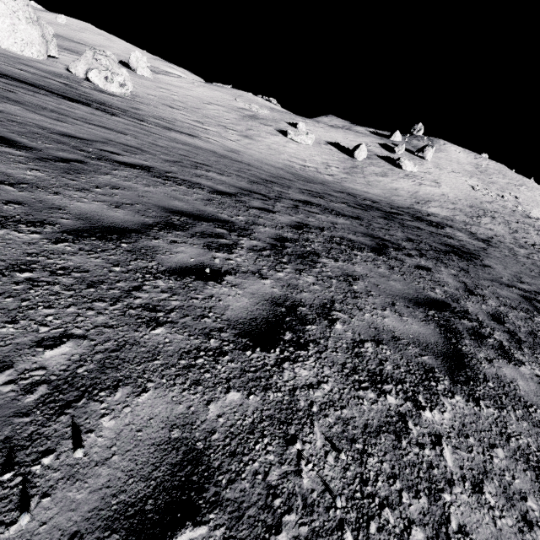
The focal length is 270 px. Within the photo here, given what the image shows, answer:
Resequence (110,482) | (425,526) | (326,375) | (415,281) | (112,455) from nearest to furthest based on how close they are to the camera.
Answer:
1. (110,482)
2. (112,455)
3. (425,526)
4. (326,375)
5. (415,281)

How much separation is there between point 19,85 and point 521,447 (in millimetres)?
19949

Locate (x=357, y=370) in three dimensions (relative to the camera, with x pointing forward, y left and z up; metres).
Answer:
(2.29, -0.74, -0.86)

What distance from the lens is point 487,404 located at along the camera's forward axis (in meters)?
2.48

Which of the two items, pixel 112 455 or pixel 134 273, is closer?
pixel 112 455

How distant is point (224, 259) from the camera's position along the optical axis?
3.39 metres

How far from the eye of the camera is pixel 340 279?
4078 millimetres

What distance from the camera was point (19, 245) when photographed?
7.52ft

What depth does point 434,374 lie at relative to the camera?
2635 millimetres

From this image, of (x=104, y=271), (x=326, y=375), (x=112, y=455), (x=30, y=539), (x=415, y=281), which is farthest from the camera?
(x=415, y=281)

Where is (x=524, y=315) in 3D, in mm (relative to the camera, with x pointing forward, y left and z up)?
(5758, -5425, -963)

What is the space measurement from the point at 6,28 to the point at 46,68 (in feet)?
18.1

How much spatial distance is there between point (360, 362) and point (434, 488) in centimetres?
96

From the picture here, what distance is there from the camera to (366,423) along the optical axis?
183 cm

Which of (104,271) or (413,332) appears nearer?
(104,271)

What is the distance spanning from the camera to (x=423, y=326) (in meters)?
3.54

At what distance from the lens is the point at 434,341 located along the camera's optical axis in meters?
3.28

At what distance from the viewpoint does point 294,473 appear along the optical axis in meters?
1.39

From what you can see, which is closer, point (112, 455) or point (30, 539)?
point (30, 539)

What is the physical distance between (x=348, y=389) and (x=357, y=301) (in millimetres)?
1676

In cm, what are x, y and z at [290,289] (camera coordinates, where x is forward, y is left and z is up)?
(323, -25, -24)

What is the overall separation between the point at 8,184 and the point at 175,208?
200cm

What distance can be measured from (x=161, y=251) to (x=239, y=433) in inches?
85.1
